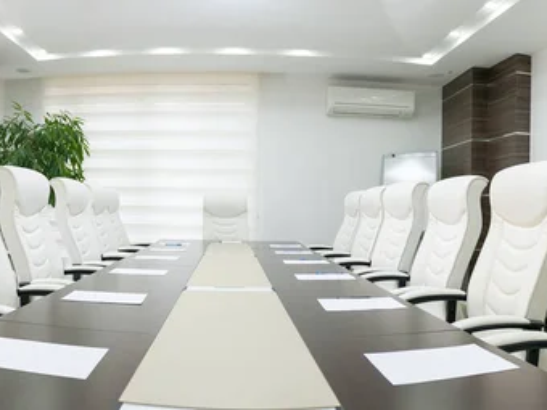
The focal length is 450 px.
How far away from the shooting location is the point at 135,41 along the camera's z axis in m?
4.74

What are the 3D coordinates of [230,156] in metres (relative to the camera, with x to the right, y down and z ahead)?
(-0.60, -0.66, 6.14)

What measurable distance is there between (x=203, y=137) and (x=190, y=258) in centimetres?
357

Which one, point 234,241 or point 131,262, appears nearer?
point 131,262

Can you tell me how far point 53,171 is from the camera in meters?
4.91

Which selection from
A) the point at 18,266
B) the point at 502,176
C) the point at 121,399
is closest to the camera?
the point at 121,399

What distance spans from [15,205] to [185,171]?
3719mm

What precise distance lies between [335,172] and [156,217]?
254 cm

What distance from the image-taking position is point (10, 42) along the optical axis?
15.1 feet

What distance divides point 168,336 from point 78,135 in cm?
478

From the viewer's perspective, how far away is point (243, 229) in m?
4.80

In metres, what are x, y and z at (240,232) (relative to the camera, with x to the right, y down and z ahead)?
(-0.36, 0.29, 4.78)

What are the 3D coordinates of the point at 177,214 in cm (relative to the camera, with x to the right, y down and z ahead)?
(-132, 13, 609)

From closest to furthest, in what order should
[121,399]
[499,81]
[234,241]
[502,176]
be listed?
[121,399] → [502,176] → [234,241] → [499,81]

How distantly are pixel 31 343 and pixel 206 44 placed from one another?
4.49 metres

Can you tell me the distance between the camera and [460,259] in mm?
2276

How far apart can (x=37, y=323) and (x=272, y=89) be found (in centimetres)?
540

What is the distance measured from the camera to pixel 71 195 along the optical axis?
3285mm

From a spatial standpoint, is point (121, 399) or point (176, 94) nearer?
point (121, 399)

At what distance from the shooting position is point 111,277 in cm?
193

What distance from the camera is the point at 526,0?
383 centimetres

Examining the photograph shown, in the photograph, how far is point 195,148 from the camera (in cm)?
608

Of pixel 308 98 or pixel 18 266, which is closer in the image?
pixel 18 266
